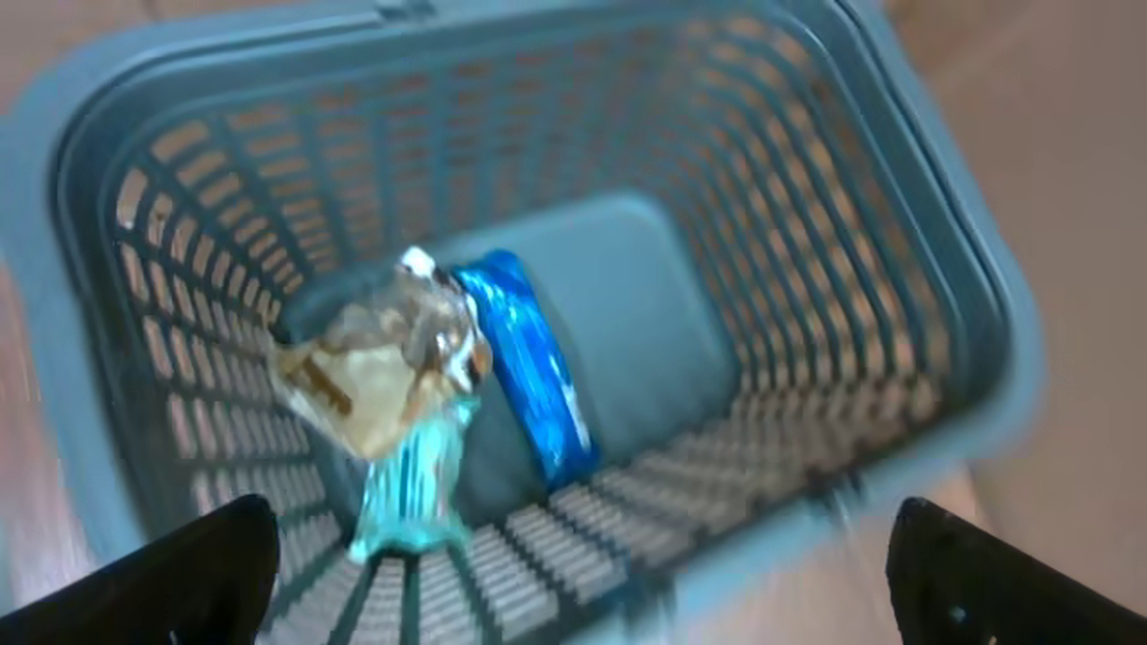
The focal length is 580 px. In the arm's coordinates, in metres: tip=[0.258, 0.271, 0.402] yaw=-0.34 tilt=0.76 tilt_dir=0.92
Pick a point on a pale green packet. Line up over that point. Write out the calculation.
Pale green packet: at (407, 518)
Where the gripper would land: (435, 488)
Offset right in the picture ≈ -0.018 m
Offset up in the picture ≈ -0.020 m
Picture right, in the arm's axes = (cos(yaw), sin(yaw)) = (cos(-0.34), sin(-0.34)) = (0.943, -0.333)
Picture up, in the arm's axes = (-sin(yaw), cos(yaw)) = (0.333, 0.943)
Move = offset right × picture right + offset up × picture up = -0.018 × (0.943, -0.333) + (-0.020) × (0.333, 0.943) = (-0.024, -0.013) m
Goal = tip + move = (0.258, 0.271) + (-0.024, -0.013) = (0.234, 0.258) m
Distance to move = √((-0.024)² + (-0.013)²) = 0.027 m
Lined up before moving (within 0.02 m)? 0.027 ≥ 0.02, so no
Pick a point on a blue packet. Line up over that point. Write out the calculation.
Blue packet: at (531, 369)
Where the gripper would land: (435, 488)
Offset right in the picture ≈ 0.068 m
Offset up in the picture ≈ 0.092 m
Picture right, in the arm's axes = (cos(yaw), sin(yaw)) = (cos(-0.34), sin(-0.34)) = (0.943, -0.333)
Picture up, in the arm's axes = (-sin(yaw), cos(yaw)) = (0.333, 0.943)
Move = offset right × picture right + offset up × picture up = 0.068 × (0.943, -0.333) + 0.092 × (0.333, 0.943) = (0.095, 0.064) m
Goal = tip + move = (0.258, 0.271) + (0.095, 0.064) = (0.353, 0.335) m
Distance to move = √(0.095² + 0.064²) = 0.115 m
Lined up before moving (within 0.02 m)? 0.115 ≥ 0.02, so no
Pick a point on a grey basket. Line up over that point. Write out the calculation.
Grey basket: at (694, 149)
Where the gripper would land: (435, 488)
Offset right in the picture ≈ 0.183 m
Offset up in the picture ≈ 0.271 m
Picture right, in the arm's axes = (cos(yaw), sin(yaw)) = (cos(-0.34), sin(-0.34)) = (0.943, -0.333)
Picture up, in the arm's axes = (-sin(yaw), cos(yaw)) = (0.333, 0.943)
Move = offset right × picture right + offset up × picture up = 0.183 × (0.943, -0.333) + 0.271 × (0.333, 0.943) = (0.263, 0.195) m
Goal = tip + move = (0.258, 0.271) + (0.263, 0.195) = (0.521, 0.466) m
Distance to move = √(0.263² + 0.195²) = 0.327 m
Lined up before moving (within 0.02 m)? 0.327 ≥ 0.02, so no
